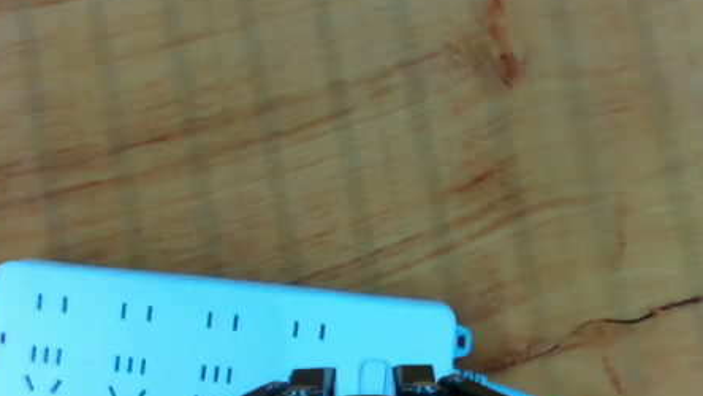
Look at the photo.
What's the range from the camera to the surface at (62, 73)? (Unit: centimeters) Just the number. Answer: 38.9
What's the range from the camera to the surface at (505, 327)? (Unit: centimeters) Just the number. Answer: 36.1
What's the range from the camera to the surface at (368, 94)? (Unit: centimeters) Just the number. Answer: 37.4
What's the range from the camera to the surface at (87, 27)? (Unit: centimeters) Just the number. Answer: 38.9
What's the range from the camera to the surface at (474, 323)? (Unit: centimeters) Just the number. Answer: 36.2
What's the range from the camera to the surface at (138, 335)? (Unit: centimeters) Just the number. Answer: 34.7
